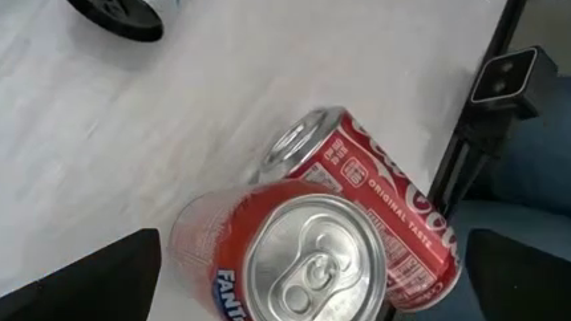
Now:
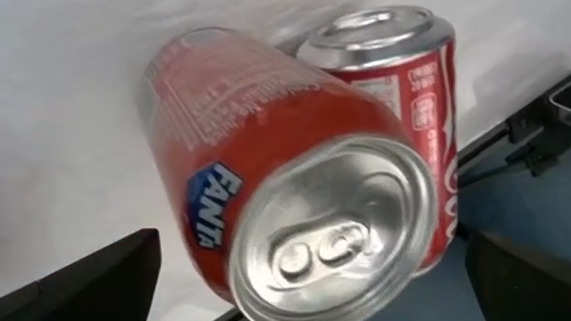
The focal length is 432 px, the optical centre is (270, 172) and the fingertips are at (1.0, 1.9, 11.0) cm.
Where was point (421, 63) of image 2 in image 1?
[328, 144]
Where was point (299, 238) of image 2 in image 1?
[289, 283]
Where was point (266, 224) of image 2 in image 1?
[263, 286]
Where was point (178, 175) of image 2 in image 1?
[207, 295]
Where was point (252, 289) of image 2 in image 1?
out of view
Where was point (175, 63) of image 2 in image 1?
[179, 236]
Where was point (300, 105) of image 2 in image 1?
[242, 210]
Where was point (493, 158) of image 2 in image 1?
[470, 165]
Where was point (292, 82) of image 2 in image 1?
[235, 202]
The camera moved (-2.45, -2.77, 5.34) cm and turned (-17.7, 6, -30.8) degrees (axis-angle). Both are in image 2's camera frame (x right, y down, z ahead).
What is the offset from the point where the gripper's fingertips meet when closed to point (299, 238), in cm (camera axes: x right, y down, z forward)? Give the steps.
Match in image 1: (289, 283)
Lens distortion: small
Corrected for the turn = (289, 283) rotated by (17.7, -6, 30.8) degrees = (222, 136)
Disparity in y = 136 - 238 = -102 px
Pixels from centre = 136 - 172 = -36 px
Depth = (focal length * move down - pixels from centre * move ahead) / disparity = (432 * (-2.77) - (-36) * 5.34) / (-102) = (-1196.64 - (-192.24)) / (-102) = -1004.4 / (-102) = 9.8 cm
Right of the camera = (x - centre x) * depth / focal length = (299 - 270) * 9.8 / 432 = 0.7 cm
Down from the camera = (y - centre y) * depth / focal length = (238 - 172) * 9.8 / 432 = 1.5 cm
From the fingertips = (right, down, depth) - fingertips = (0.7, 1.5, 9.8) - (1.0, 1.9, 11.0) = (-0.3, -0.4, -1.2) cm
If I closed now, would that point be between the fingertips? yes
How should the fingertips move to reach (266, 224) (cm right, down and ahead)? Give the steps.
Match in image 1: (263, 286)
Lens distortion: small
Corrected for the turn = (263, 286) rotated by (17.7, -6, 30.8) degrees = (198, 125)
Disparity in y = 125 - 224 = -99 px
Pixels from centre = 125 - 172 = -47 px
Depth = (focal length * move down - pixels from centre * move ahead) / disparity = (432 * (-2.77) - (-47) * 5.34) / (-99) = (-1196.64 - (-250.98)) / (-99) = -945.66 / (-99) = 9.6 cm
Right of the camera = (x - centre x) * depth / focal length = (266 - 270) * 9.6 / 432 = -0.1 cm
Down from the camera = (y - centre y) * depth / focal length = (224 - 172) * 9.6 / 432 = 1.2 cm
From the fingertips = (right, down, depth) - fingertips = (-0.1, 1.2, 9.6) - (1.0, 1.9, 11.0) = (-1.1, -0.7, -1.4) cm
If I closed now, would that point be between the fingertips? maybe
